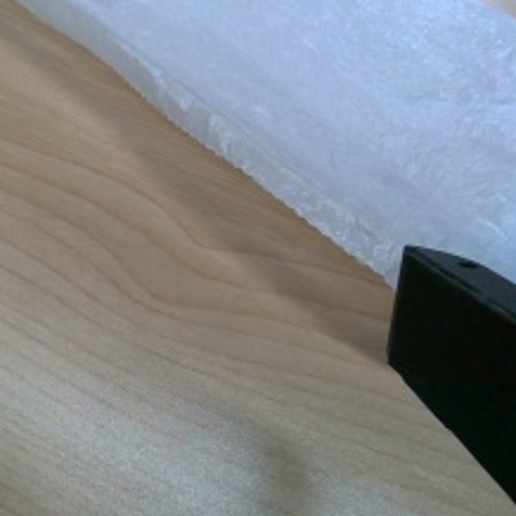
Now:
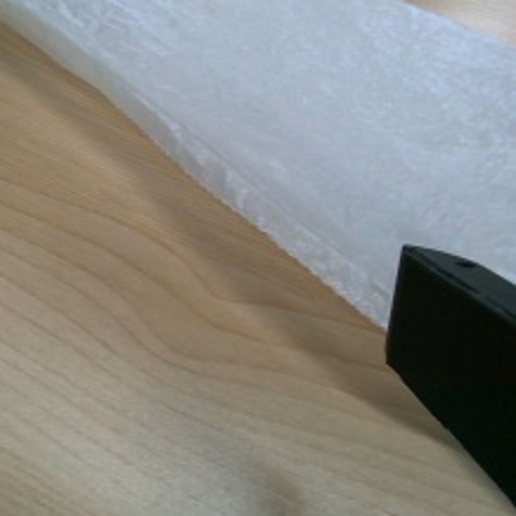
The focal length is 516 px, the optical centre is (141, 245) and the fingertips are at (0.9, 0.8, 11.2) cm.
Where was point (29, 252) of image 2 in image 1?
[6, 202]
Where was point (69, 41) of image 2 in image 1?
out of view
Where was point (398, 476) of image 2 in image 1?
[381, 414]
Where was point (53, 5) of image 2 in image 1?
out of view
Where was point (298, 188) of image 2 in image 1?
[282, 133]
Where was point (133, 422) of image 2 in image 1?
[116, 367]
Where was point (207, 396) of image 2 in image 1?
[189, 341]
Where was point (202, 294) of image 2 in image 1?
[184, 243]
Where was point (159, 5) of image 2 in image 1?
out of view
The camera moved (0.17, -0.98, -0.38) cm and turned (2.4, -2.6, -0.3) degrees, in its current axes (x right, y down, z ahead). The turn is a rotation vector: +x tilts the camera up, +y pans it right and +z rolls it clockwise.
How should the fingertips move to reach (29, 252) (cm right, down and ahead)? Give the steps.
In image 1: (6, 202)
Lens distortion: small
With the camera's turn undone = (6, 202) rotated by (-2.4, 2.6, 0.3) degrees = (31, 223)
Shift in y = 223 − 252 = -29 px
Pixels from centre = 223 − 245 = -22 px
Depth = (focal length × move down − pixels from centre × move ahead) / shift = (516 × (-0.98) − (-22) × (-0.38)) / (-29) = (-505.68 − 8.36) / (-29) = -514.04 / (-29) = 17.7 cm
Right of the camera = (x − centre x) × depth / focal length = (29 − 141) × 17.7 / 516 = -3.8 cm
Down from the camera = (y − centre y) × depth / focal length = (252 − 245) × 17.7 / 516 = 0.2 cm
From the fingertips = (right, down, depth) − fingertips = (-3.8, 0.2, 17.7) − (0.9, 0.8, 11.2) = (-4.7, -0.6, 6.5) cm
If I closed now, would that point be between the fingertips? no
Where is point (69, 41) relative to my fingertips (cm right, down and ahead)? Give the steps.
In image 1: out of view, so can't triangulate
Estimated depth ≈ 27.8 cm
Right of the camera = (x − centre x) × depth / focal length = (69 − 141) × 27.8 / 516 = -3.9 cm
Down from the camera = (y − centre y) × depth / focal length = (41 − 245) × 27.8 / 516 = -11.0 cm
From the fingertips = (right, down, depth) − fingertips = (-3.9, -11.0, 27.8) − (0.9, 0.8, 11.2) = (-4.8, -11.8, 16.6) cm
If I closed now, would that point be between the fingertips? no
